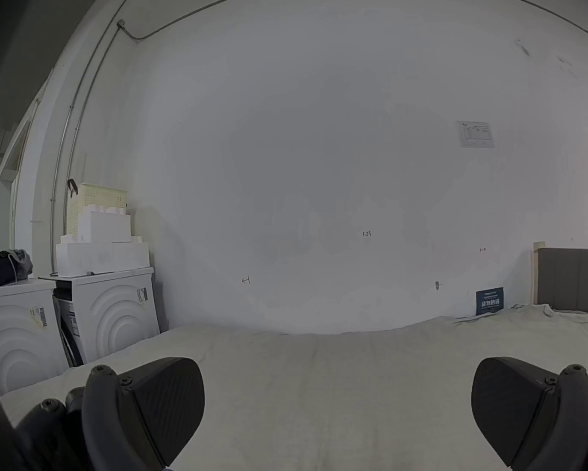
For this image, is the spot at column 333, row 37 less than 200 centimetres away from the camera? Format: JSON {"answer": true}
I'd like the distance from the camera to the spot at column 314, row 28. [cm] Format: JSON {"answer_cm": 123.9}
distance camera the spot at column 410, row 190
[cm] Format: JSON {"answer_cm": 106.9}
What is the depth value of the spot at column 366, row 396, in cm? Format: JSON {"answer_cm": 51.8}
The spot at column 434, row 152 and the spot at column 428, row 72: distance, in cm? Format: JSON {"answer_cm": 53.1}
